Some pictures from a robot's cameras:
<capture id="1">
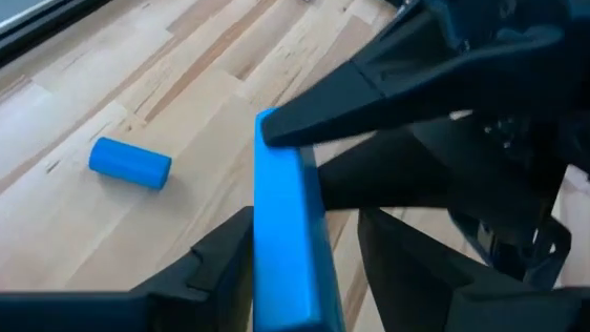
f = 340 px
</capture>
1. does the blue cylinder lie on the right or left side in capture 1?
Left.
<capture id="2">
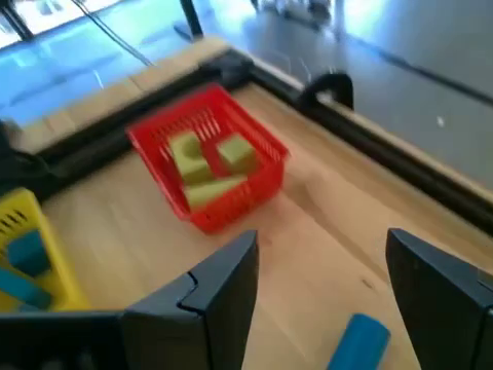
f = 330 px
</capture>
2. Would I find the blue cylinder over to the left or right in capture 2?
Right.
